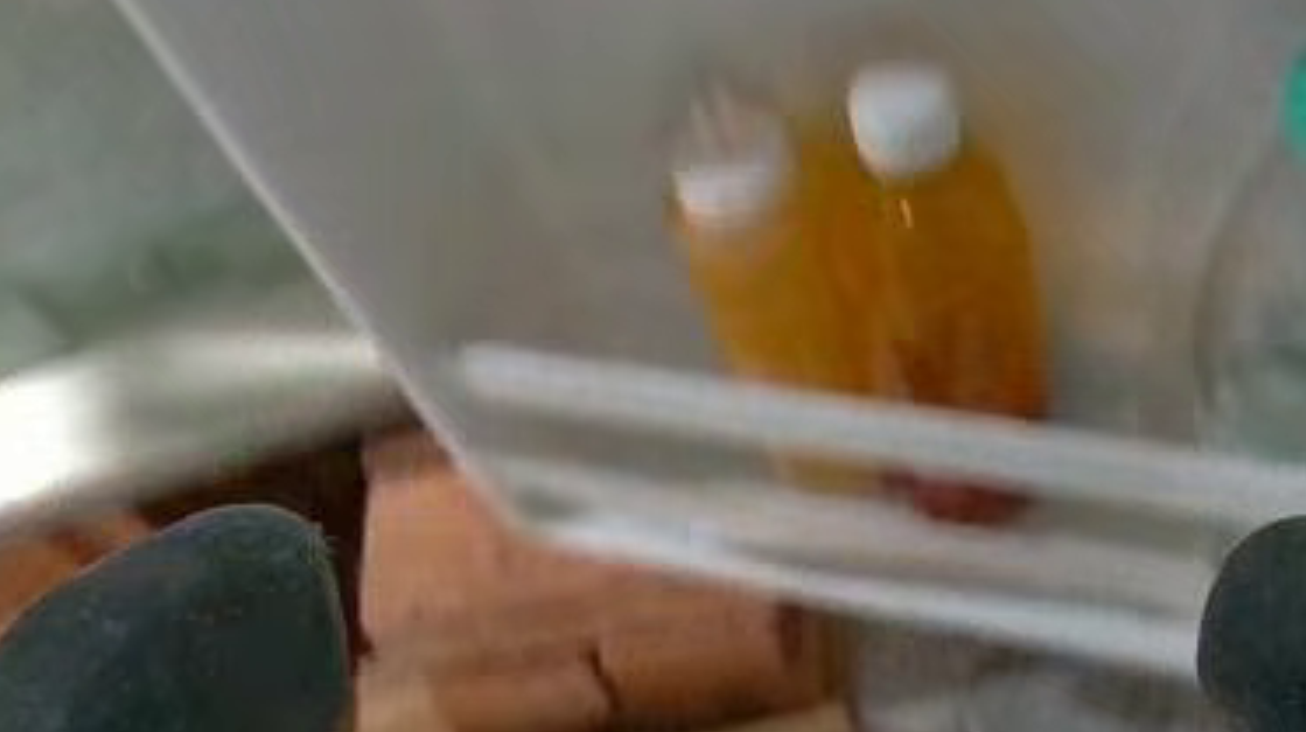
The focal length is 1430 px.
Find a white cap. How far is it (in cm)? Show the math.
Pixel: (905, 113)
Edges: (891, 63), (918, 172)
Apparent size = √((918 − 891)² + (172 − 63)²) = 112 px
True size ≈ 3.3 cm
Depth = focal length × true size / apparent size = 1430 × 3.3 / 112 = 42.1 cm
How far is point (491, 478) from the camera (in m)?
0.574
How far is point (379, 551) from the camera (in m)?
0.766
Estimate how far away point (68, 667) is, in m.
0.072
